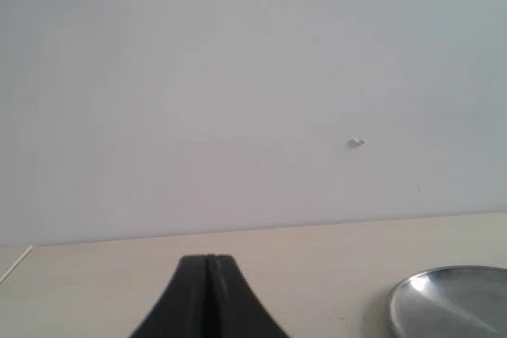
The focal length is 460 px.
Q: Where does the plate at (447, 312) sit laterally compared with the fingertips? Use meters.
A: Approximately 0.238 meters to the right.
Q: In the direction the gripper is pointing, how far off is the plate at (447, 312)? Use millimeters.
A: 280 millimeters in the pointing direction.
